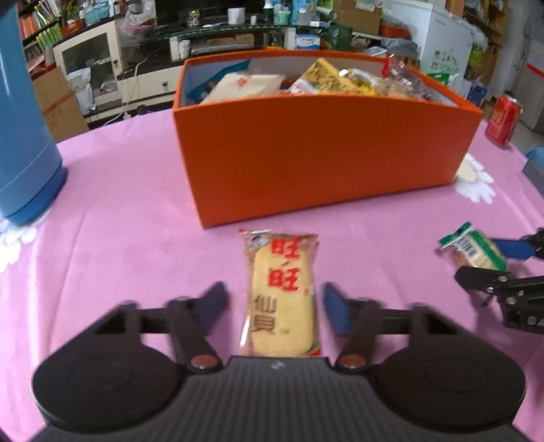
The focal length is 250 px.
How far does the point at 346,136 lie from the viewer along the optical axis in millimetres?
169

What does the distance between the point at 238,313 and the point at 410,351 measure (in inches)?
4.70

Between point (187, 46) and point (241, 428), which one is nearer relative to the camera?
point (241, 428)

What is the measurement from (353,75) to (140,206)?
0.254m

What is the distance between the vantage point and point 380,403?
47 mm

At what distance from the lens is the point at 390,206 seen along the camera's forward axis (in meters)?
0.228

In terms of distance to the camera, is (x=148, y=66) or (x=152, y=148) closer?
(x=152, y=148)

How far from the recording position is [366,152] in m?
0.186

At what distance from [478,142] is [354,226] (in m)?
0.405

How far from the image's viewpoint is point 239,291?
16.7cm

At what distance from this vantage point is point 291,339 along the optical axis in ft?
0.384

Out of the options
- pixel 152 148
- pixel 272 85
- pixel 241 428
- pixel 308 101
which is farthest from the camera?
pixel 152 148

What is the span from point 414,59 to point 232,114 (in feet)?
5.998

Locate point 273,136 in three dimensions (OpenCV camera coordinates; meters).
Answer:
(-0.005, -0.059, 0.156)

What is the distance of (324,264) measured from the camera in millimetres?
184

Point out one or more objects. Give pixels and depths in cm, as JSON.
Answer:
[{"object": "rice cracker packet", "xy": [282, 295], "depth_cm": 13.8}]

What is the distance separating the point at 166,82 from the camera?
115.4cm

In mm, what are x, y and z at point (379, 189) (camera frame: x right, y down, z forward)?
(94, -35, 227)
